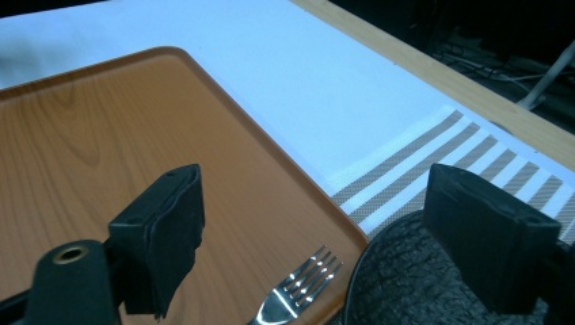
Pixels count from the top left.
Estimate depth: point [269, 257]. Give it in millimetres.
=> 226
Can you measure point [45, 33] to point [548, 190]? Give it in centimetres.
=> 65.3
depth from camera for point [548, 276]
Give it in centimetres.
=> 6.1
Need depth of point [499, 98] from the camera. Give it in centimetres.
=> 39.8
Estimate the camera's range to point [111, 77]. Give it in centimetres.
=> 36.1
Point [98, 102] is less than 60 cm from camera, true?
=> Yes
